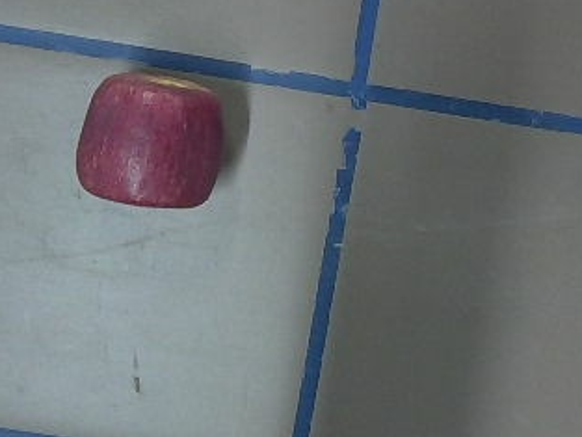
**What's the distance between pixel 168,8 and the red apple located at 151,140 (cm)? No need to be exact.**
10 cm.

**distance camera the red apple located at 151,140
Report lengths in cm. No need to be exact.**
43 cm.

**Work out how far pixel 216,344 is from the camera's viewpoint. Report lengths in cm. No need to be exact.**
52 cm.

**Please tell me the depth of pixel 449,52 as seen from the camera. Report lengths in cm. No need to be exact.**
49 cm.

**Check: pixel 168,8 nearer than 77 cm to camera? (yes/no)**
Yes.

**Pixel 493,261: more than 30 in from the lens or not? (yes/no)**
No.

